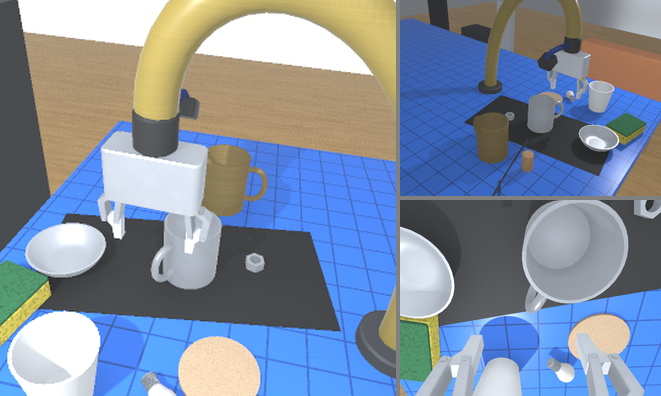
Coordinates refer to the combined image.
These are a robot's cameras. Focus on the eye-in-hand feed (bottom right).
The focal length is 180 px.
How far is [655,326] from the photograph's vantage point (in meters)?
0.274

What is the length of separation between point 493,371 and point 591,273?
0.663 feet

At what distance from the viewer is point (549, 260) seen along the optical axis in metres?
0.221

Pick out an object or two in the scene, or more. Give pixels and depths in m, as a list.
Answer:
- sponge (419,347): 0.245 m
- bowl (423,277): 0.231 m
- bulb (561,370): 0.284 m
- mug (572,251): 0.216 m
- coaster (601,333): 0.274 m
- nut (642,210): 0.187 m

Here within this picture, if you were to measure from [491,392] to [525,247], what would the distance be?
0.645ft

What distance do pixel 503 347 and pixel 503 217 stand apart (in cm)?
19.3

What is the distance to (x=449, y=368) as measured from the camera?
125 mm

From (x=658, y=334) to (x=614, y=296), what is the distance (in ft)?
0.350

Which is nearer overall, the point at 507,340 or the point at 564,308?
the point at 564,308

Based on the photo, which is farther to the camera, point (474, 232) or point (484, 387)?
point (484, 387)

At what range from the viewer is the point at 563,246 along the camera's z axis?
0.214 metres

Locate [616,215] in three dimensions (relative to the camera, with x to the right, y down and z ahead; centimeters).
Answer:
(5.9, -5.6, 12.2)

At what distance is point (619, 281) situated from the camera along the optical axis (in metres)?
0.239

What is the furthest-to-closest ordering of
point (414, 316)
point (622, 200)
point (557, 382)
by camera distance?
1. point (557, 382)
2. point (414, 316)
3. point (622, 200)

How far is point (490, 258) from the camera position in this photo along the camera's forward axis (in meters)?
0.224

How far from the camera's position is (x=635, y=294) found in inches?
9.79

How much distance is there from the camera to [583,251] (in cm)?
21.6

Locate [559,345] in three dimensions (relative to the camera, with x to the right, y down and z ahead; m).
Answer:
(0.047, 0.077, 0.291)
